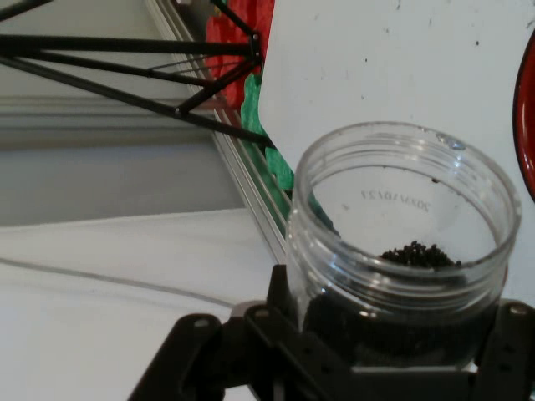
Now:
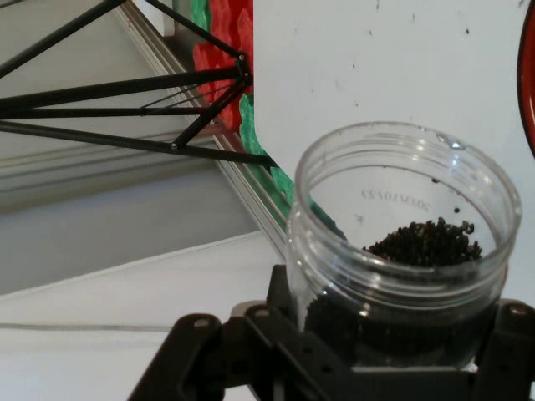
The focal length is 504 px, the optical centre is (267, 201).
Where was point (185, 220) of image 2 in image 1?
[174, 187]
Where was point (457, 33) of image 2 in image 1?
[468, 44]
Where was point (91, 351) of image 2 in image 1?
[68, 295]
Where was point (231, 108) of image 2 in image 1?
[235, 85]
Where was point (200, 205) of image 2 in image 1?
[191, 175]
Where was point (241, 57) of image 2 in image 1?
[255, 36]
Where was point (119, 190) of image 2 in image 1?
[114, 148]
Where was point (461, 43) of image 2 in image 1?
[470, 54]
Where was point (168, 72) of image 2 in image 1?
[176, 38]
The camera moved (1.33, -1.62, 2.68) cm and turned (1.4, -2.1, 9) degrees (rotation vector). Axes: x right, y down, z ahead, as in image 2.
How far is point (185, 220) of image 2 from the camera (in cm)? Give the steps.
Match in image 1: (174, 187)
Lens distortion: small
Without the rotation = (174, 187) rotated by (-1.4, 2.1, -9) degrees = (193, 213)
Shift in x = 193 - 185 = 8 px, too small to triangulate
Depth by eye ≈ 97.1 cm
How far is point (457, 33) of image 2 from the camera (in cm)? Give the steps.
Match in image 1: (468, 44)
Lens distortion: small
Without the rotation = (468, 44) rotated by (-1.4, 2.1, -9) degrees = (461, 24)
Shift in y = 24 - 33 = -9 px, too small to triangulate
Depth by eye ≈ 36.3 cm
